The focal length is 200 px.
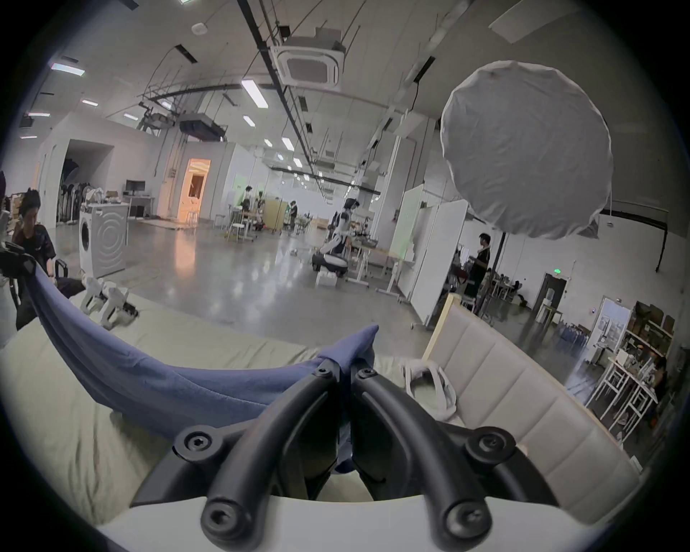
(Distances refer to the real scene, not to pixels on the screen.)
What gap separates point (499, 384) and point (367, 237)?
11.940 ft

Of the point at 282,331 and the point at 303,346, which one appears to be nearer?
the point at 303,346

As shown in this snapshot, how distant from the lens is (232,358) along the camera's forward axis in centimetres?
65.4

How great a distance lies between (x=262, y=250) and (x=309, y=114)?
193.42 inches

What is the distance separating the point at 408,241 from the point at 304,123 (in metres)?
5.91

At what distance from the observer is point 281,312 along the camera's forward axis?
6.957 feet

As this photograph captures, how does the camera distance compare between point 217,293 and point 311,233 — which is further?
point 311,233

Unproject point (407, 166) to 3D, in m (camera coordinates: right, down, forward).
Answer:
(1.814, -3.186, 5.198)

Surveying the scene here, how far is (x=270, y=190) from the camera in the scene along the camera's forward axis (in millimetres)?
6352

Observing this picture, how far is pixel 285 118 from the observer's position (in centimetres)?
524.1

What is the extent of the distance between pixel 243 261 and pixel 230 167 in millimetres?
4159

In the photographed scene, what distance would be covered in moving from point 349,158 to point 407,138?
2438 mm

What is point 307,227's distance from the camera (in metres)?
6.53

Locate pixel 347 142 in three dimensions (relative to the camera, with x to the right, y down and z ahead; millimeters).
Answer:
(98, -4841, 6370)

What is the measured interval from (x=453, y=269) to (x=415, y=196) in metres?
1.52

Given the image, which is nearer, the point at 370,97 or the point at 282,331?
the point at 282,331

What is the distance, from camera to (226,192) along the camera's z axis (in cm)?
559.6

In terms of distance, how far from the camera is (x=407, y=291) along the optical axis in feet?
11.57

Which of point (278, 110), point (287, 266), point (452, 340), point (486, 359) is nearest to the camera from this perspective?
point (486, 359)

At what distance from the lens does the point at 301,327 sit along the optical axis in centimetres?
193.0

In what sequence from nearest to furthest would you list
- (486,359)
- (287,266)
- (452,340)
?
(486,359)
(452,340)
(287,266)

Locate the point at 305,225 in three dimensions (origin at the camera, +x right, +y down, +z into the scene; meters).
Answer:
(-1.255, -1.624, 6.327)

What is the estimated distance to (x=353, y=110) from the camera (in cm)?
486.2
